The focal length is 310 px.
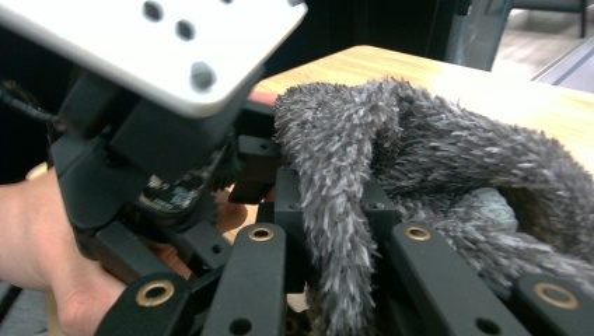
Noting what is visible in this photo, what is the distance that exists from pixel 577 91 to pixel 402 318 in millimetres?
498

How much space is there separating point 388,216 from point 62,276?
109 millimetres

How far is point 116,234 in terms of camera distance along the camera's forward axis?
0.085 metres

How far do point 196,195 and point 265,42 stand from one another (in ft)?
0.173

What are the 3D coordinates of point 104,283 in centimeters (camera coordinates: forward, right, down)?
(9.8, -6.2, 3.8)

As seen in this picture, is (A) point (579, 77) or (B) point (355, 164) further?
(A) point (579, 77)

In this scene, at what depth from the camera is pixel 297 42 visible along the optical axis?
4.299 feet

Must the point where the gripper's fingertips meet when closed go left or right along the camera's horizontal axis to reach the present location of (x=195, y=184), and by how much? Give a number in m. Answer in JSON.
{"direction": "left", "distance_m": 0.042}

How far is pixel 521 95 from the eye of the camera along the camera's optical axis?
0.401 meters

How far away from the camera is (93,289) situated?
0.319 feet

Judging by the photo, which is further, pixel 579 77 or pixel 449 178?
pixel 579 77

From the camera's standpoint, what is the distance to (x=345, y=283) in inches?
2.62

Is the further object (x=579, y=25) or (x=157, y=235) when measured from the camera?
(x=579, y=25)

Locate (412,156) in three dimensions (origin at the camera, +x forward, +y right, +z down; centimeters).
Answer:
(9.5, 3.6, -0.4)

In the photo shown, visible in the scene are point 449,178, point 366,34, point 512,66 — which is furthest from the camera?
point 512,66

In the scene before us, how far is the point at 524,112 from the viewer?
367 millimetres

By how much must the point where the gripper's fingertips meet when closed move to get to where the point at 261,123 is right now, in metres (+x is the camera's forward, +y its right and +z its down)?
(0.030, -0.025, -0.027)

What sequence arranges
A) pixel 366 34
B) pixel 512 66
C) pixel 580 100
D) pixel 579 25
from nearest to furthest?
pixel 580 100 < pixel 366 34 < pixel 512 66 < pixel 579 25

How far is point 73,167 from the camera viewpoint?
0.090 meters

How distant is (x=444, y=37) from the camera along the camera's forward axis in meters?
1.293

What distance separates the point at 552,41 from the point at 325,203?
326.5cm

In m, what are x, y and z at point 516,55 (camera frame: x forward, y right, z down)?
(2.250, 1.639, -0.839)

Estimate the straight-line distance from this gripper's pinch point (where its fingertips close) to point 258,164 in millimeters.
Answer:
34

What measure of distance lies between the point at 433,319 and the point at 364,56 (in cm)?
58.2

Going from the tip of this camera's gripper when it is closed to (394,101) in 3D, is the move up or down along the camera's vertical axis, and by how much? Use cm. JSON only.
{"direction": "up", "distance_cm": 2.8}

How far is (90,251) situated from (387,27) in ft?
4.908

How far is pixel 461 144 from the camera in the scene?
0.090 meters
